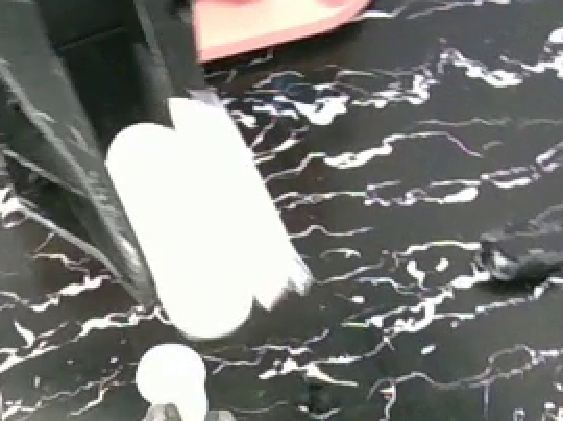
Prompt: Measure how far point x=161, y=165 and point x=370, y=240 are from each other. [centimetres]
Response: 38.6

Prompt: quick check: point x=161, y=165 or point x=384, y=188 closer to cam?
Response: point x=161, y=165

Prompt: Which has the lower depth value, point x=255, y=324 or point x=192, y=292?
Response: point x=192, y=292

